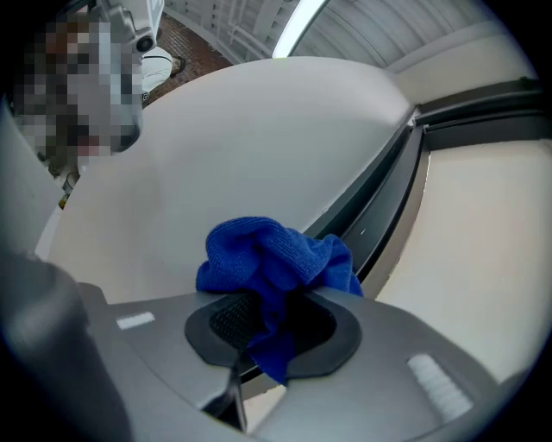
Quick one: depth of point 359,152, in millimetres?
Maybe 213 mm.
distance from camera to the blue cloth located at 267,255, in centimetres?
The blue cloth located at 267,255 sits about 8.5 cm away.
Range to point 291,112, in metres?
0.170 m from the camera.
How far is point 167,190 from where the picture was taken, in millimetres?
Maybe 125 mm.
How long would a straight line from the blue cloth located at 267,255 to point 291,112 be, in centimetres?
It's about 20.9 cm.
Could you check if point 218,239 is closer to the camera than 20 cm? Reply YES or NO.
YES
